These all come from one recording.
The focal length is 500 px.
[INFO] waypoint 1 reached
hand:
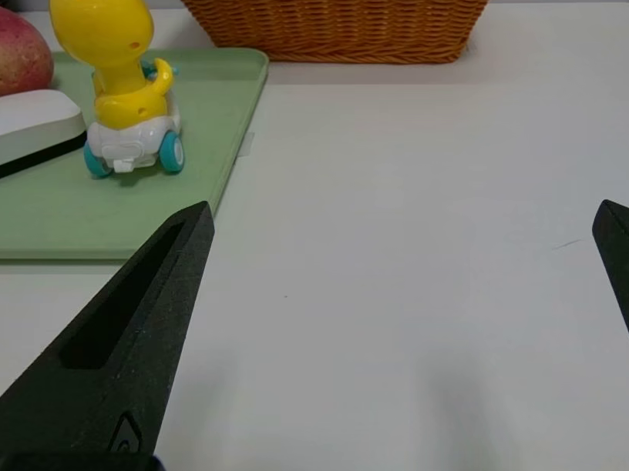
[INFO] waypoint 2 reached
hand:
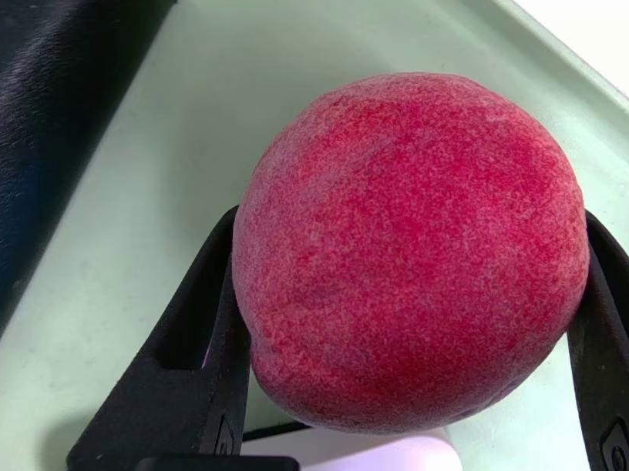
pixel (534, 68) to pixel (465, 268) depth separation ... 6 cm.
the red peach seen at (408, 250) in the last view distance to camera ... 8 cm.
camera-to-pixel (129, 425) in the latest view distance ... 7 cm.
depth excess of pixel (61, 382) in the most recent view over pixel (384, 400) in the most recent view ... 8 cm.
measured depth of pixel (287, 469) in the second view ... 6 cm.
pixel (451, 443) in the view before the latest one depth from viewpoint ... 18 cm.
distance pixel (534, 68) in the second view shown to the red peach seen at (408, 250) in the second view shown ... 9 cm.
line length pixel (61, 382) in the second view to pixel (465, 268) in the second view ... 14 cm.
